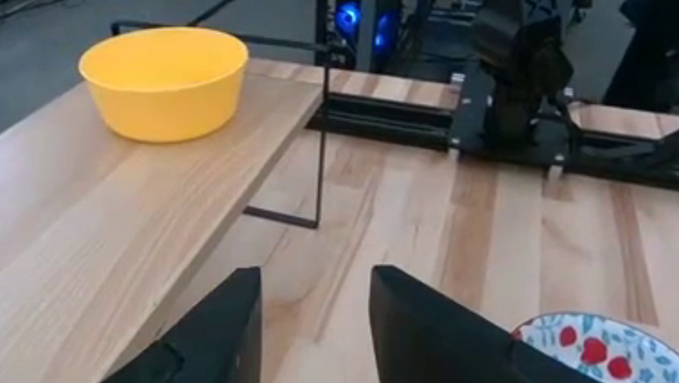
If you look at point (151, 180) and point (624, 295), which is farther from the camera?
point (624, 295)

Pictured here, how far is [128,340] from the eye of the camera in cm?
24.8

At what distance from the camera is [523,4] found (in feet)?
1.866

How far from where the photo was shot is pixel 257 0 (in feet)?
12.803

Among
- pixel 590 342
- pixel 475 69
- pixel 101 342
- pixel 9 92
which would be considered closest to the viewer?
pixel 101 342

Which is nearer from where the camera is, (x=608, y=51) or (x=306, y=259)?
(x=306, y=259)

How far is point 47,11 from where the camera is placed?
11.846ft

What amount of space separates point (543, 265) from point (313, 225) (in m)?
0.208

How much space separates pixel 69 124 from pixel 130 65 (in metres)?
0.063

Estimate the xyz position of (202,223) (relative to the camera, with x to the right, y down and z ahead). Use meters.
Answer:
(-0.078, 0.018, 0.320)

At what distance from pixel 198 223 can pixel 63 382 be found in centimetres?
11.7

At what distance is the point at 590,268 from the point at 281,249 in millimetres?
272

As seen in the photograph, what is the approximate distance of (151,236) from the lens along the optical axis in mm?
308

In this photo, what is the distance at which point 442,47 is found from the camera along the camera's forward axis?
10.060 ft

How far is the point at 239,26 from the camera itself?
3.491 meters

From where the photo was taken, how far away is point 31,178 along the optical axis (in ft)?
1.139

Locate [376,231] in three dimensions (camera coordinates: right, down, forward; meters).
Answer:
(0.033, 0.038, 0.563)

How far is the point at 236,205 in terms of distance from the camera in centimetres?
33.9

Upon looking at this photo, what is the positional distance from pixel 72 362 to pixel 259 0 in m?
3.937

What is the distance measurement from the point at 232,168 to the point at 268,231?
0.192 m

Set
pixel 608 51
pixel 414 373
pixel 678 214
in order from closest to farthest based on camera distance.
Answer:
1. pixel 414 373
2. pixel 678 214
3. pixel 608 51

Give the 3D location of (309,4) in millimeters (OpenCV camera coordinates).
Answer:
(-209, -1245, 3888)

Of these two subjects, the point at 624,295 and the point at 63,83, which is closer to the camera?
the point at 624,295
